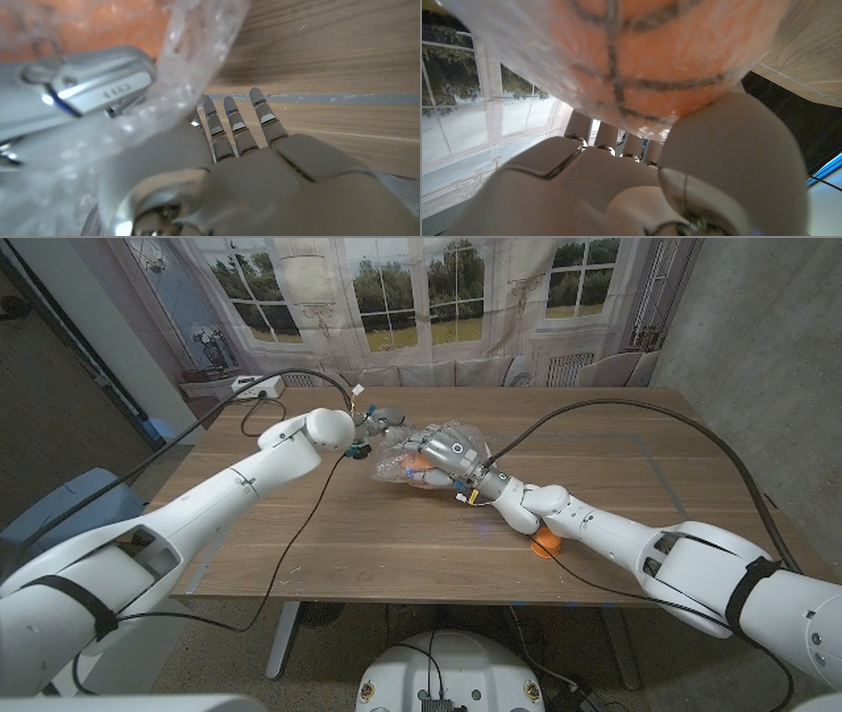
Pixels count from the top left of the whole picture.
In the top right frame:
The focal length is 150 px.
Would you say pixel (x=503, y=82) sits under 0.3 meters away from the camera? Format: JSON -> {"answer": false}
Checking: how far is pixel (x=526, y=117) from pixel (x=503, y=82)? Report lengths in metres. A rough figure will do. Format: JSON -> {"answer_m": 0.16}
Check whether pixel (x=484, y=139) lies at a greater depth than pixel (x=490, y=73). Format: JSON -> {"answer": true}
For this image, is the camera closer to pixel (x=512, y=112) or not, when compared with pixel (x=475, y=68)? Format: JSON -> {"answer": false}
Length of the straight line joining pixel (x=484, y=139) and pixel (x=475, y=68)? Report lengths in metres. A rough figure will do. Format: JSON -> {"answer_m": 0.22}
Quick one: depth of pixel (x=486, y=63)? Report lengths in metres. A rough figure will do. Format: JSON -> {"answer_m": 0.35}
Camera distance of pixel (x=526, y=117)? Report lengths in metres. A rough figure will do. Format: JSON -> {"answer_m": 0.52}
